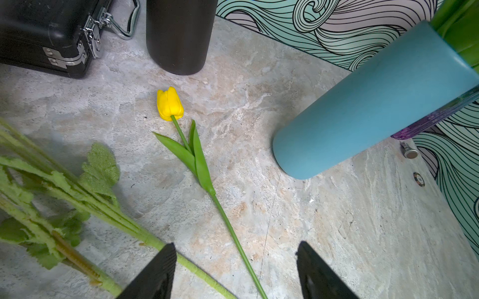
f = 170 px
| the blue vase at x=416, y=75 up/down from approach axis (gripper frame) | 3.1 in up. |
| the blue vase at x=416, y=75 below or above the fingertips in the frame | Above. |
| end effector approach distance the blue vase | 3.9 in. |
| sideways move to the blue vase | 6.3 in to the right. |
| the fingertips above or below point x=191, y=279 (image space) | Above. |
